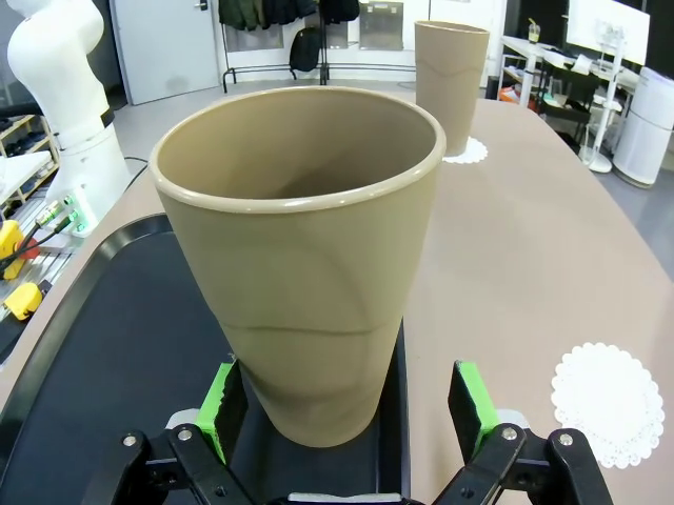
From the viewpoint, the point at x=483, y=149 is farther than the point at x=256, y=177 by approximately 30.8 centimeters.
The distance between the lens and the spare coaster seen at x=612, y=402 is 19.5 centimeters.
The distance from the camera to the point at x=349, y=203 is 7.7 centimeters.
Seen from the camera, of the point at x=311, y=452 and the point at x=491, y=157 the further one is the point at x=491, y=157.
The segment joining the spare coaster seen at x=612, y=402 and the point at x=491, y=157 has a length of 33.5 centimeters.
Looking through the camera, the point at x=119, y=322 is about 25.6 centimeters away.
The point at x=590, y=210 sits 36.0 centimeters from the camera.
